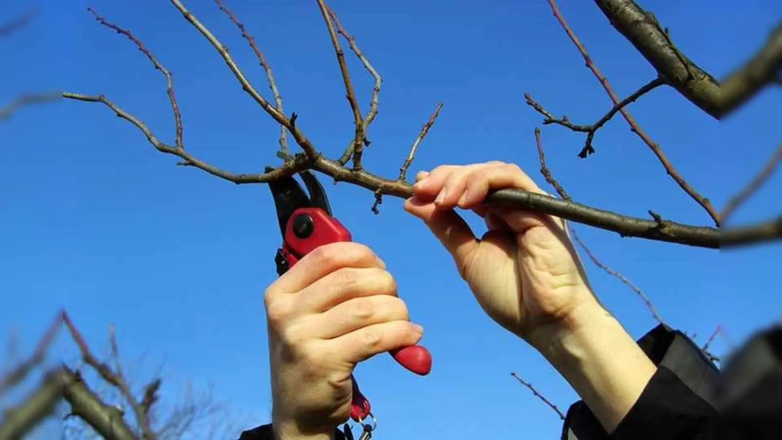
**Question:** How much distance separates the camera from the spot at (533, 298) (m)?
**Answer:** 0.810 m

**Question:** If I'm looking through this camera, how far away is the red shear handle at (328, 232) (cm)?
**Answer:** 84.0 cm

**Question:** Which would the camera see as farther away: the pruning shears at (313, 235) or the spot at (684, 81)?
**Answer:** the pruning shears at (313, 235)

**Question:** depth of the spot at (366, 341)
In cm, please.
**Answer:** 75.9 cm

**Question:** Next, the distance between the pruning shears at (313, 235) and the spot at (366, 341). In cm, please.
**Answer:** 11.9 cm

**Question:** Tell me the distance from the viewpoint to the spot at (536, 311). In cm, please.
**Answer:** 81.6 cm

